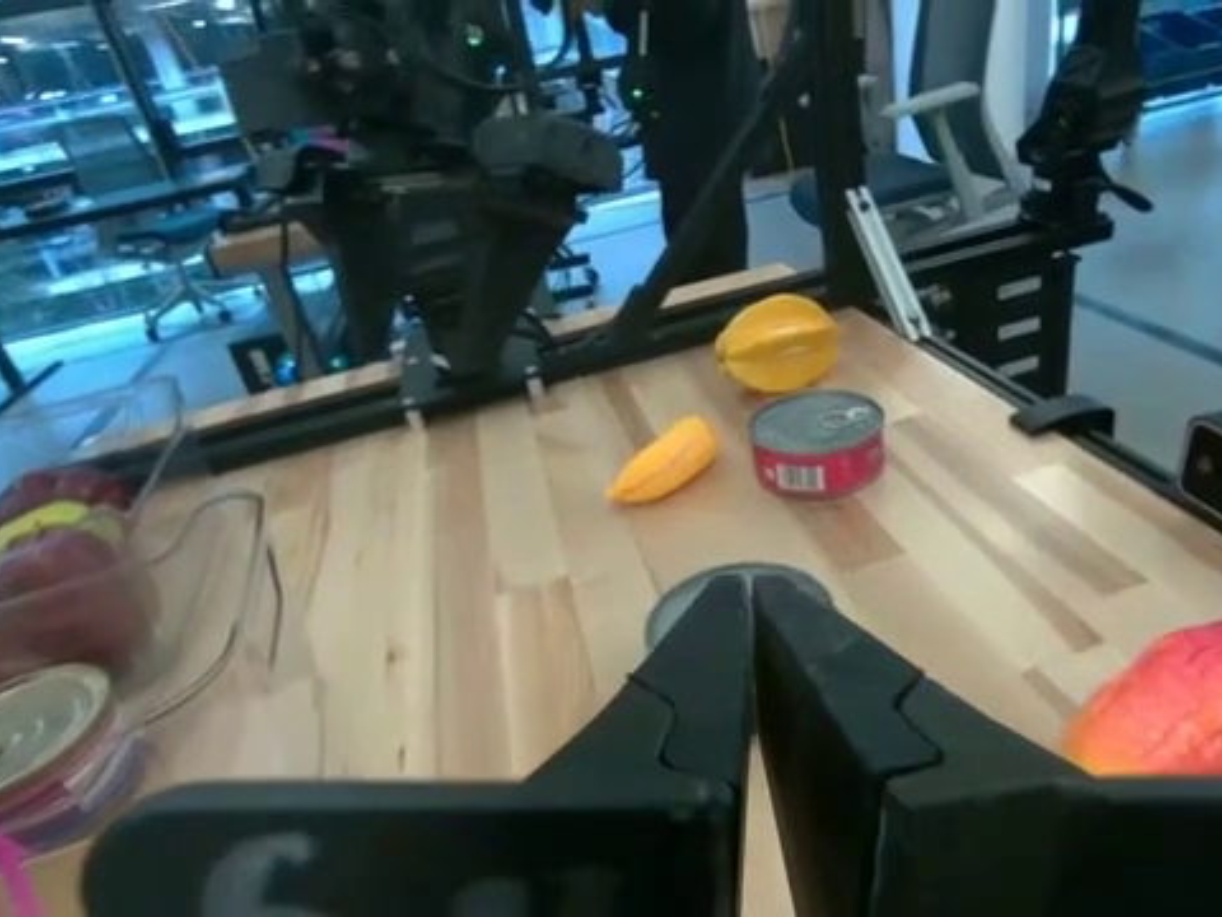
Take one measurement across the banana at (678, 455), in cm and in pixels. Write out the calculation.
Actual span ≈ 7.8 cm
Edges: (619, 502), (711, 430)
Span in pixels = √((711 − 619)² + (502 − 430)²) = 117 px
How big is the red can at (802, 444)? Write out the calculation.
Actual span ≈ 7.8 cm
Edges: (752, 444), (882, 444)
Span in pixels = 882 − 752 = 130 px
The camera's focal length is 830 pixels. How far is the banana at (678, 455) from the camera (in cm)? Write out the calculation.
Distance from the camera = focal length × actual span / span in pixels = 830 × 7.8 / 117 = 55.3 cm
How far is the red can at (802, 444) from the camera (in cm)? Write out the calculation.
Distance from the camera = focal length × actual span / span in pixels = 830 × 7.8 / 130 = 49.8 cm
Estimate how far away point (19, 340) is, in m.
3.815
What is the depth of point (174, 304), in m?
3.823
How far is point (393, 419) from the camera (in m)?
0.721
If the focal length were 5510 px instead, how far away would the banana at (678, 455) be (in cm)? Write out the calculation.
Distance from the camera = focal length × actual span / span in pixels = 5510 × 7.8 / 117 = 367.3 cm
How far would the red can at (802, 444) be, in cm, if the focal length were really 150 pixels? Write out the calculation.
Distance from the camera = focal length × actual span / span in pixels = 150 × 7.8 / 130 = 9.0 cm
